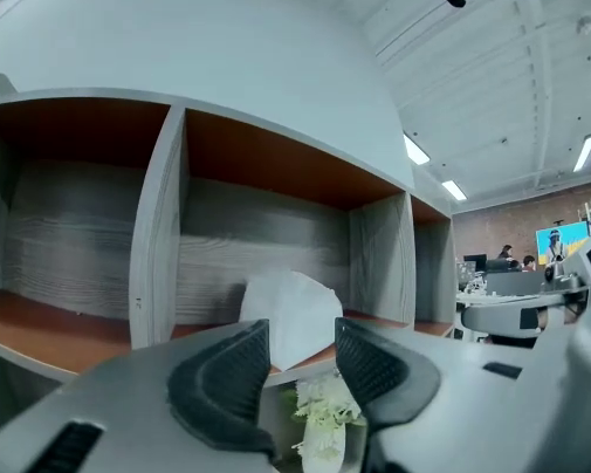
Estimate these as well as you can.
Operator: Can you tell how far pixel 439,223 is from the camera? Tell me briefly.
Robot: That's 37.2 cm.
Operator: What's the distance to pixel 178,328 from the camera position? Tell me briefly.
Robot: Maybe 17.2 cm.
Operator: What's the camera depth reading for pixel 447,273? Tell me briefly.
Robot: Its depth is about 34.3 cm.
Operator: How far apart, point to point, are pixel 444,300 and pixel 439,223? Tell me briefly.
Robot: The distance is about 19.4 cm.
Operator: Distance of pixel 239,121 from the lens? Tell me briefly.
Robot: 12.2 cm or so.
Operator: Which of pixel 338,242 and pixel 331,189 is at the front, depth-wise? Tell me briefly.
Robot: I'd say pixel 331,189.
